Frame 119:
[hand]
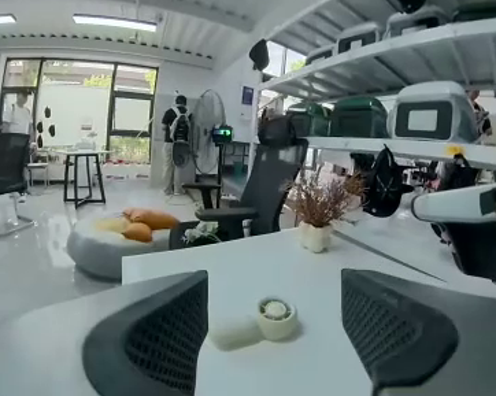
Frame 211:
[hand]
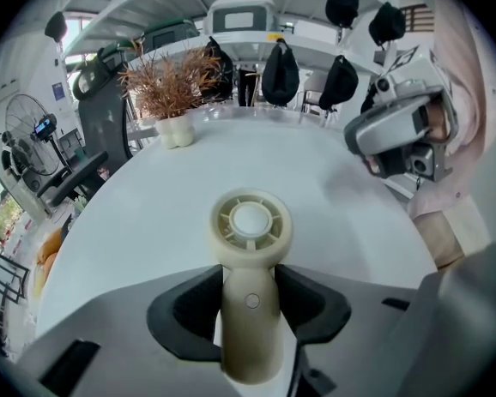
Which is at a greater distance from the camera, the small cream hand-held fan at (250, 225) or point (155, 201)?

point (155, 201)

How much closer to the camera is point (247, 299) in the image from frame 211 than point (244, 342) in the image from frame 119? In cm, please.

22.6 centimeters

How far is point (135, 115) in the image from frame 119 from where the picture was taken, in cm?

386.0 centimeters

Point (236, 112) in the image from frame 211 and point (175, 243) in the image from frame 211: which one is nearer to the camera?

point (175, 243) in the image from frame 211

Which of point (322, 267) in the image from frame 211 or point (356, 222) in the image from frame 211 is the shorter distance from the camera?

point (322, 267) in the image from frame 211

